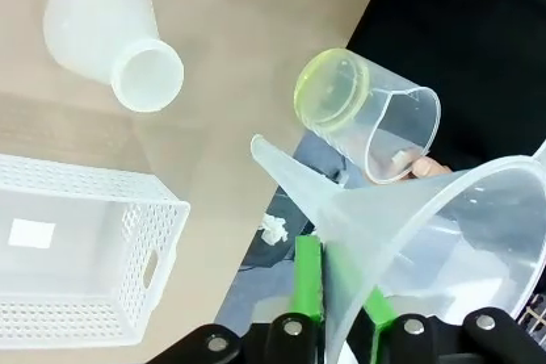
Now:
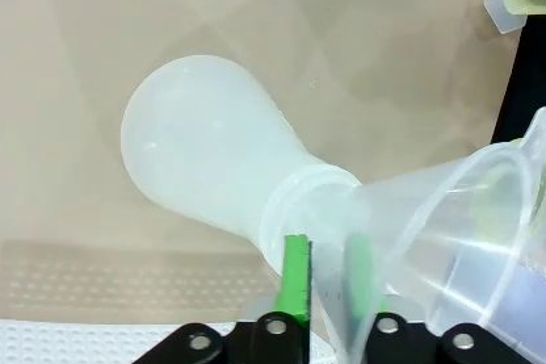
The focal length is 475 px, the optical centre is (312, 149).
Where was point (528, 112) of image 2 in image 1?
[378, 39]
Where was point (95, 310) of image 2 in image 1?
[9, 144]
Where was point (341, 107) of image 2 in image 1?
[213, 11]
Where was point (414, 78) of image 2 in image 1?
out of view
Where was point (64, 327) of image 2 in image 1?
out of view
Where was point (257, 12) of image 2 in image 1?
out of view
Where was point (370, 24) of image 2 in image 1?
out of view
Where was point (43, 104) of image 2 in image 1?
out of view
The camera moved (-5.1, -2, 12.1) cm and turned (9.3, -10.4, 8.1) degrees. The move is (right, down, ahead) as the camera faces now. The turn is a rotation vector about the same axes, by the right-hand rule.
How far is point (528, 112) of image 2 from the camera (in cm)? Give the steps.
In image 1: (378, 39)
Lens distortion: too large to triangulate
Estimated depth ≈ 48.5 cm
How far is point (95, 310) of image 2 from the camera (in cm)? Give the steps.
In image 1: (9, 144)
Lens distortion: too large to triangulate
Estimated depth ≈ 30.7 cm
